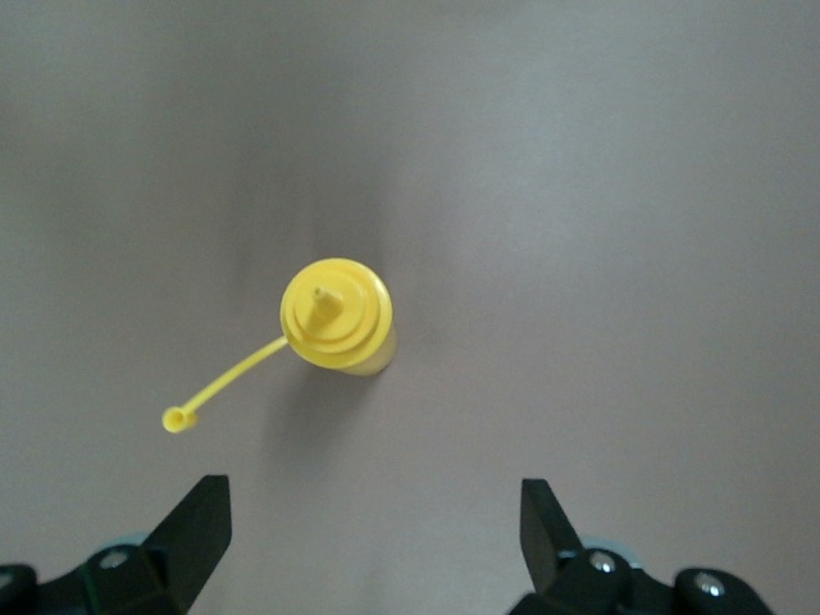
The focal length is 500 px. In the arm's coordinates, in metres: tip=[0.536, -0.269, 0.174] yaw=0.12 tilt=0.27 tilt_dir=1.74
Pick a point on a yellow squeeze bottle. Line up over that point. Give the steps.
Yellow squeeze bottle: at (337, 306)
Where the gripper would land: (399, 437)
Error right in the picture ≈ -0.018 m
Error up in the picture ≈ 0.066 m
Picture right, in the arm's axes = (cos(yaw), sin(yaw)) = (cos(0.12), sin(0.12)) = (0.993, 0.120)
Picture up, in the arm's axes = (-sin(yaw), cos(yaw)) = (-0.120, 0.993)
Move = error right × picture right + error up × picture up = -0.018 × (0.993, 0.120) + 0.066 × (-0.120, 0.993) = (-0.026, 0.063) m
Goal = tip + move = (0.536, -0.269) + (-0.026, 0.063) = (0.510, -0.206) m
Length of the move = √((-0.026)² + 0.063²) = 0.068 m
Lined up to begin with (within 0.02 m)? 0.068 ≥ 0.02, so no
